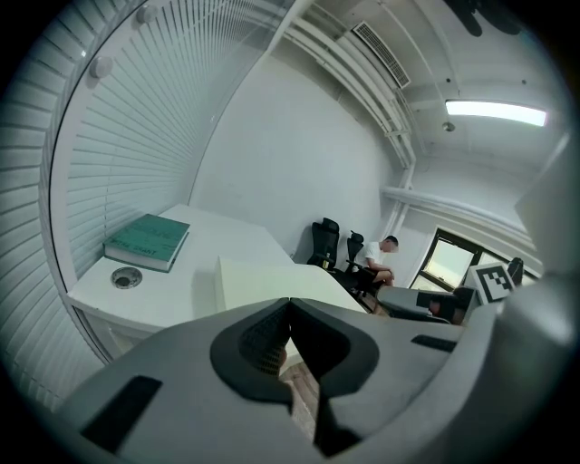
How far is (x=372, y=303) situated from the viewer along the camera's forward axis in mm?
2111

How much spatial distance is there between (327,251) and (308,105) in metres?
1.94

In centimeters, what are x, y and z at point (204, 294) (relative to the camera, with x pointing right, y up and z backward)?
(-17.9, -13.2, -24.5)

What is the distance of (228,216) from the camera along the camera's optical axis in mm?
1312

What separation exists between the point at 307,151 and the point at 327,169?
39.0 cm

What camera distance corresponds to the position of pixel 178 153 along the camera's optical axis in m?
0.49

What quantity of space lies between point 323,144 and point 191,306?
6.407 ft

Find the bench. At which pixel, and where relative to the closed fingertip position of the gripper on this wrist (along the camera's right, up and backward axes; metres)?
[207,263], offset (-0.239, -0.035, -0.239)

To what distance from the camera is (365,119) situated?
1.75 meters

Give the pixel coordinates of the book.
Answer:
(148, 240)

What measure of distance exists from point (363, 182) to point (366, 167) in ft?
0.91

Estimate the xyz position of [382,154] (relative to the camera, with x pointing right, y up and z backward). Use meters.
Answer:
(1.831, 1.534, -2.184)

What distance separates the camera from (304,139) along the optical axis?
1418mm

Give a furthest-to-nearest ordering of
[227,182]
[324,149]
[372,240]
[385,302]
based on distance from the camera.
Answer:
[372,240] > [324,149] > [227,182] > [385,302]

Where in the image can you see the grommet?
[126,279]

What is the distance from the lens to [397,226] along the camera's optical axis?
2.30 m

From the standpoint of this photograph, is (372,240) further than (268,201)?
Yes

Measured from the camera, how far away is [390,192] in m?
2.31

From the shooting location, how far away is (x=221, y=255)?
16.52 inches

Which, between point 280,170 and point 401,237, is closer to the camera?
point 280,170
